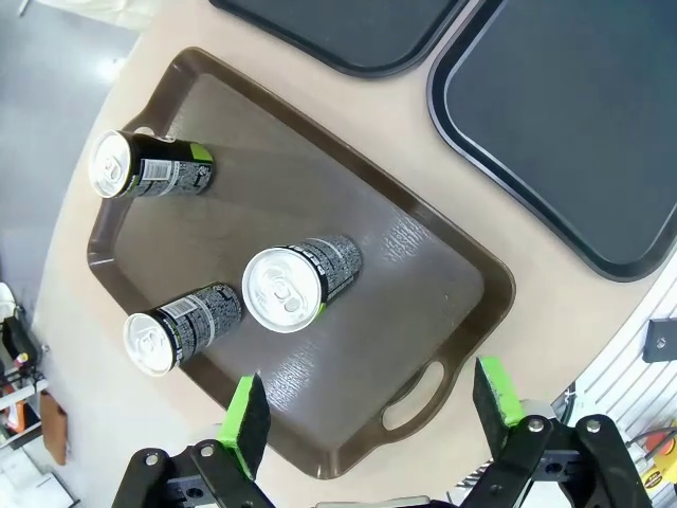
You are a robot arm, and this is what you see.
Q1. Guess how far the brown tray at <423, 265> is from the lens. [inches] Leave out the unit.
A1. 12.5

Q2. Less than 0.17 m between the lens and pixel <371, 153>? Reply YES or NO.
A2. NO

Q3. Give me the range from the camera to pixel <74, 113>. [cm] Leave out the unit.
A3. 132.2

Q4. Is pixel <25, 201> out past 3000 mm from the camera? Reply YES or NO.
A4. NO

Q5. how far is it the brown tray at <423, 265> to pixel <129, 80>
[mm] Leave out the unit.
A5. 386

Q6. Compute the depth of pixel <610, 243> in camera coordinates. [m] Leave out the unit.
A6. 0.273

